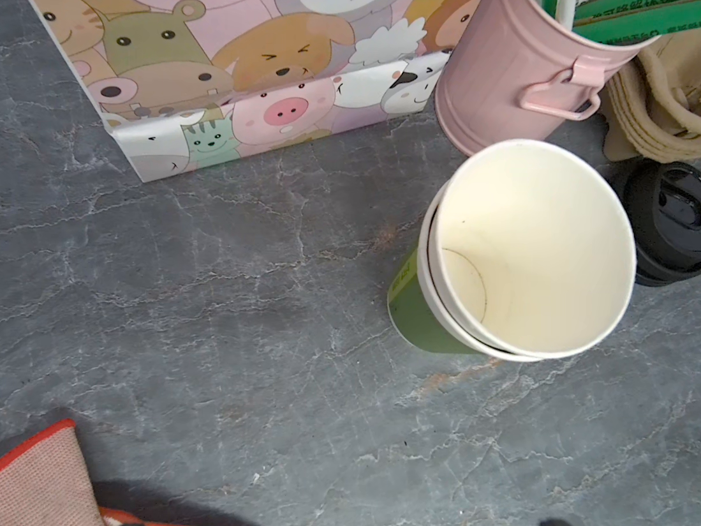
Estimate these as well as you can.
Straight-line distance, point [696, 43] to point [390, 491], in inches? Digits only.
14.5
How far off is point [45, 156] from whoever took this picture, in inches? Digits only.
11.0
I wonder if point [691, 480] is further away from the camera than point [390, 491].
Yes.
Distance from camera to point [696, 43] minus distance to point [339, 398]: what is it, in inches? Digits only.
2.5
